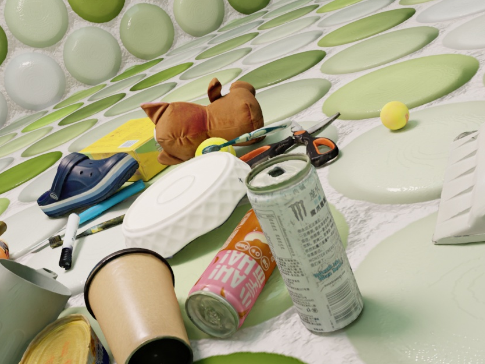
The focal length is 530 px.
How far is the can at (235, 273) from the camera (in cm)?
53.8
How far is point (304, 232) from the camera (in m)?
0.413
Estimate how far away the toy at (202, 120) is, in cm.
91.4
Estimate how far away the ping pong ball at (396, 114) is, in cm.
76.1
